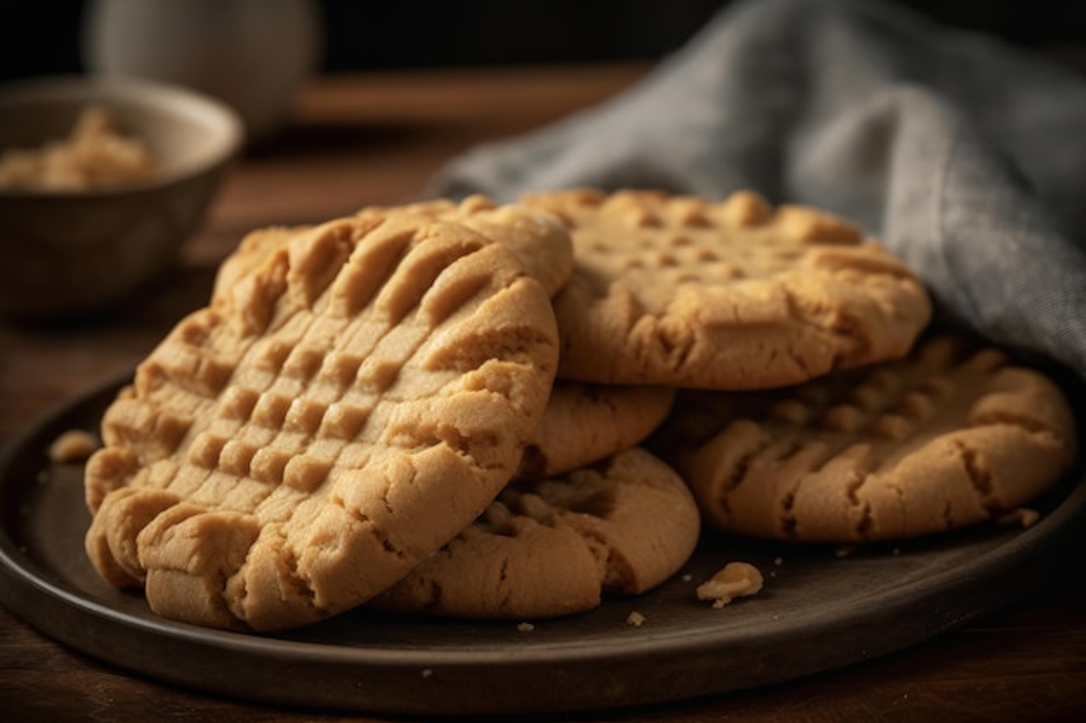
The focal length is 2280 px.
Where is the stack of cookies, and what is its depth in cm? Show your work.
Position in the image: (545, 411)
Edge pixels: (87, 467), (1052, 384)
Size in pixels = √((1052 − 87)² + (467 − 384)²) = 969 px
Actual size ≈ 14.3 cm
Depth = focal length × actual size / size in pixels = 2280 × 14.3 / 969 = 33.6 cm
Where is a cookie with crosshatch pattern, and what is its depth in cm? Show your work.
Position in the image: (321, 423)
Edge pixels: (106, 579), (523, 274)
Size in pixels = √((523 − 106)² + (579 − 274)²) = 517 px
Actual size ≈ 7.3 cm
Depth = focal length × actual size / size in pixels = 2280 × 7.3 / 517 = 32.2 cm
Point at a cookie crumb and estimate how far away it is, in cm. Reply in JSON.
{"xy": [731, 583], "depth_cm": 32.5}
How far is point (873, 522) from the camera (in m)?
0.33
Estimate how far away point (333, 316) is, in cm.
33.7
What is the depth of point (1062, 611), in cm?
32.9
